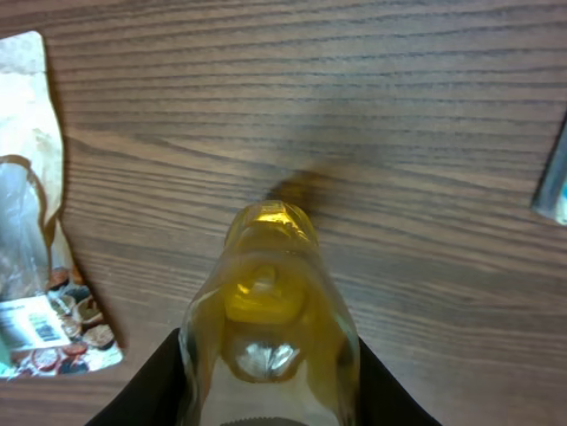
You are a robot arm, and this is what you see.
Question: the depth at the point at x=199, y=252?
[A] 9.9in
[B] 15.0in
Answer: [A] 9.9in

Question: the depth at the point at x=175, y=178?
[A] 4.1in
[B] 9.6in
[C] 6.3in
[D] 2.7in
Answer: [B] 9.6in

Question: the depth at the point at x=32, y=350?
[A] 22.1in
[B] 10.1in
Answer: [B] 10.1in

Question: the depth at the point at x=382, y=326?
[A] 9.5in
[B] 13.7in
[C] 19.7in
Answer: [A] 9.5in

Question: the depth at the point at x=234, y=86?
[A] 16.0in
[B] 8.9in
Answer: [B] 8.9in

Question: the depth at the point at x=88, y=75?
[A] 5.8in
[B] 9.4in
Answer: [B] 9.4in

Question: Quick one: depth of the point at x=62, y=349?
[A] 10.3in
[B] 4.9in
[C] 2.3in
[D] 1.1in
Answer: [A] 10.3in

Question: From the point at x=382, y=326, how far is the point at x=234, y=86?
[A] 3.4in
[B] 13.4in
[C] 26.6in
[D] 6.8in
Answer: [D] 6.8in

